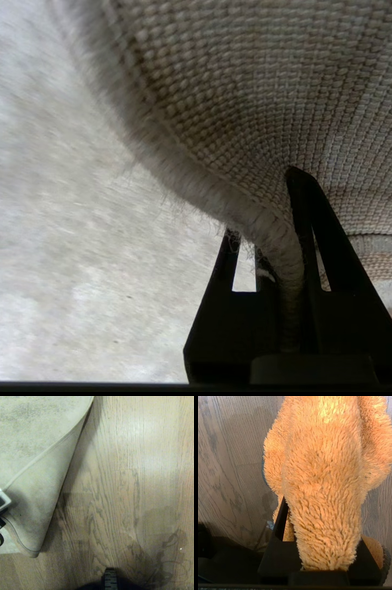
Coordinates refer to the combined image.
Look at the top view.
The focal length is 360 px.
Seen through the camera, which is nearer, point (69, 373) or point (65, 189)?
point (65, 189)

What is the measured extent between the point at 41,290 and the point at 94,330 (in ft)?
0.289

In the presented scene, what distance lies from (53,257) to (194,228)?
123 mm

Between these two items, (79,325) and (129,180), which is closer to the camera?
(129,180)

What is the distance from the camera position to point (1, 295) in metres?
0.356

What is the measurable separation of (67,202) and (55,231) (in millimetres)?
37

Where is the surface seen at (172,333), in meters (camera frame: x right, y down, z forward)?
(-0.025, 0.154, 0.401)

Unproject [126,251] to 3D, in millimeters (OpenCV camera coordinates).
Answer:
(-54, 45, 297)

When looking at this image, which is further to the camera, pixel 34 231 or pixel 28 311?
pixel 28 311

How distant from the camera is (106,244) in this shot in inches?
11.46

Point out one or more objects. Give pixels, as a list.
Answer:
- paler woven backing (387, 109)

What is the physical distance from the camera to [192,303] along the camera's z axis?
1.157ft

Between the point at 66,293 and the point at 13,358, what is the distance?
0.619 feet

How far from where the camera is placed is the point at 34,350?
0.444 metres

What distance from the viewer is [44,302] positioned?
362mm

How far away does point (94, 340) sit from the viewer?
0.421m

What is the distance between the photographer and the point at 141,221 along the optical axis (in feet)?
0.881

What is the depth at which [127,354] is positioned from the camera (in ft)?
1.464
